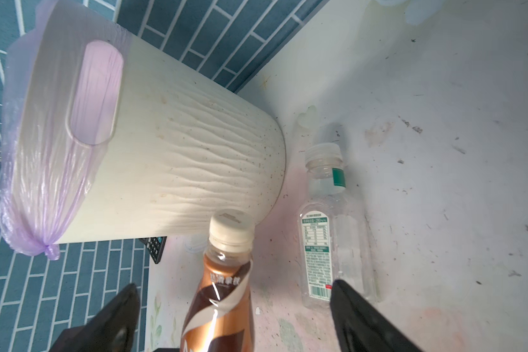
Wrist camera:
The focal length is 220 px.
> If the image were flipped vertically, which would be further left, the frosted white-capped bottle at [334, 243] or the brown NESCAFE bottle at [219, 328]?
the brown NESCAFE bottle
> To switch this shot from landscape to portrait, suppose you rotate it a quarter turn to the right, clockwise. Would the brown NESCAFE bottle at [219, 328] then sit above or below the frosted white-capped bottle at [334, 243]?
above
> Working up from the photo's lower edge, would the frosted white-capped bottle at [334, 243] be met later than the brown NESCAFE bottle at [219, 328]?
yes
